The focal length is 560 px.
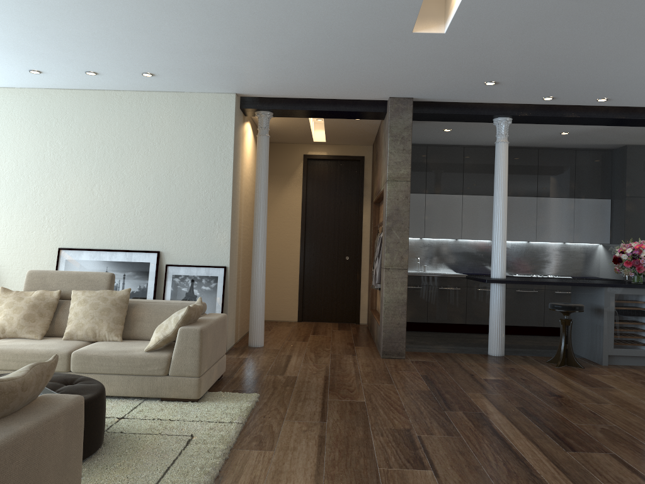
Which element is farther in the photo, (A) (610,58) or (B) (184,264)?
(B) (184,264)

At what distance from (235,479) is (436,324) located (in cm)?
615

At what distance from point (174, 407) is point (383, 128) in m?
4.52

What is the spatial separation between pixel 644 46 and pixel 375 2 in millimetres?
2398

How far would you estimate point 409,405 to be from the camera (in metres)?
4.42

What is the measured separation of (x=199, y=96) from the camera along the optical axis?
6.49 metres

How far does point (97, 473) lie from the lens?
2872 mm

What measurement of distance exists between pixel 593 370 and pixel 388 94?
378cm

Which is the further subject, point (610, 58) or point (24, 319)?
point (610, 58)

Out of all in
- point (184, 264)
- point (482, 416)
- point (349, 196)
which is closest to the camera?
point (482, 416)

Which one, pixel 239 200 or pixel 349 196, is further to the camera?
pixel 349 196

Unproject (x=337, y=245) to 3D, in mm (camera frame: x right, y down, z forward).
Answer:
(250, 59, 9435)

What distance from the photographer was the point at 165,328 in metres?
4.34

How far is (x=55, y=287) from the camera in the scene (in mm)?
4972

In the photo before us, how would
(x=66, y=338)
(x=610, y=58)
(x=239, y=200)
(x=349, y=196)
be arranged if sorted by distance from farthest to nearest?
(x=349, y=196)
(x=239, y=200)
(x=610, y=58)
(x=66, y=338)

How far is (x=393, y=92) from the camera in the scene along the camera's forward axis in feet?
20.5

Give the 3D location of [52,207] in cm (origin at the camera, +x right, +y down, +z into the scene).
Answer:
(-315, -40, 651)

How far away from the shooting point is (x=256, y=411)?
4131mm

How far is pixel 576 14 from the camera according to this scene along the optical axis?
13.5 ft

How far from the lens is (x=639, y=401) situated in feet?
15.7

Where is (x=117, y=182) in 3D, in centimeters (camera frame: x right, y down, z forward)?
(-238, -69, 649)

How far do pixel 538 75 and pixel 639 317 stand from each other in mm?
3031

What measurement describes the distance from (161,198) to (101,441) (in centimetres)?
371
